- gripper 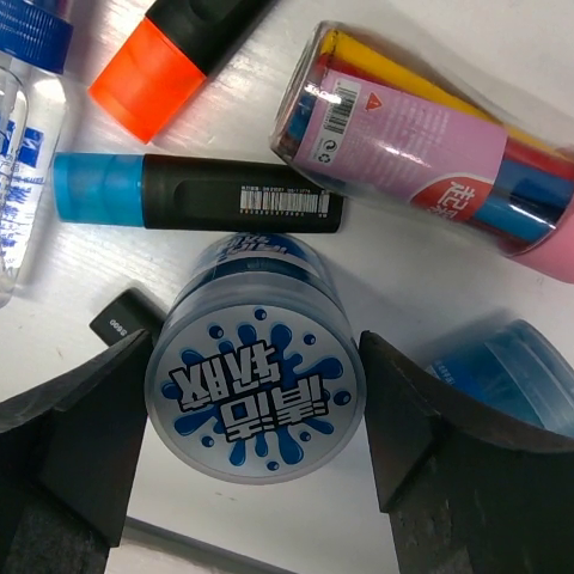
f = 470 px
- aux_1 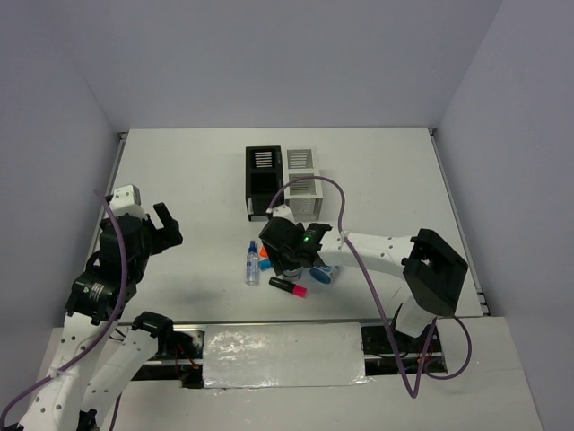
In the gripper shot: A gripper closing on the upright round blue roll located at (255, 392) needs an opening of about 5.7 cm.
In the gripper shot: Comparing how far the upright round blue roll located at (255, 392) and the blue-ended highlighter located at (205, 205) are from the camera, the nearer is the upright round blue roll.
